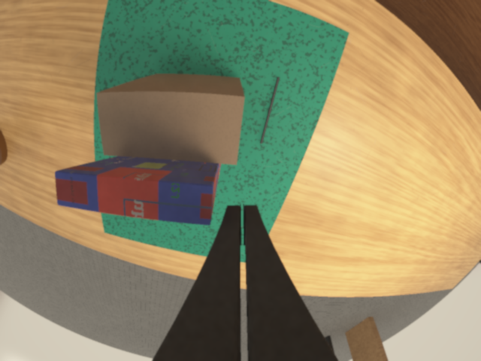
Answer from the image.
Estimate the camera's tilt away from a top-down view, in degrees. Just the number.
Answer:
31
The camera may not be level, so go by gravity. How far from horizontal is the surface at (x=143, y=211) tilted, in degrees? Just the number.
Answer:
20
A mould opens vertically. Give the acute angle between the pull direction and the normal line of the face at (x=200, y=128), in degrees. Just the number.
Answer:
0
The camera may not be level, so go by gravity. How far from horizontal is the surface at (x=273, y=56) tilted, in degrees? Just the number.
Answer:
0
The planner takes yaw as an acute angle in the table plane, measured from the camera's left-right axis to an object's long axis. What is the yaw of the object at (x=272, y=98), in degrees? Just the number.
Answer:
78
